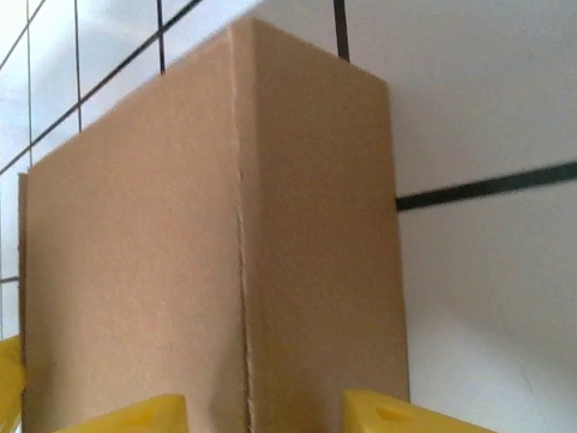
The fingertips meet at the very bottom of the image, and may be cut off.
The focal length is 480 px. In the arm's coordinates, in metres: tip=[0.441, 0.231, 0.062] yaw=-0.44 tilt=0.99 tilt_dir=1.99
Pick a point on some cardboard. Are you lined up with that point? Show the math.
Cardboard: pixel (212, 258)
Going straight down, the gripper lands at: (262, 417)
Offset right in the picture ~ -0.010 m
Offset up in the picture ~ 0.032 m
Picture right, in the arm's axes = (cos(yaw), sin(yaw)) = (cos(-0.44), sin(-0.44)) = (0.905, -0.426)
Picture up, in the arm's axes = (-sin(yaw), cos(yaw)) = (0.426, 0.905)
Move = offset right * picture right + offset up * picture up = -0.010 * (0.905, -0.426) + 0.032 * (0.426, 0.905) = (0.005, 0.033) m
Goal = tip + move = (0.441, 0.231) + (0.005, 0.033) = (0.446, 0.264) m
Distance to move = sqrt(0.005**2 + 0.033**2) = 0.033 m
Lined up (within 0.02 m)? 0.033 >= 0.02, so no
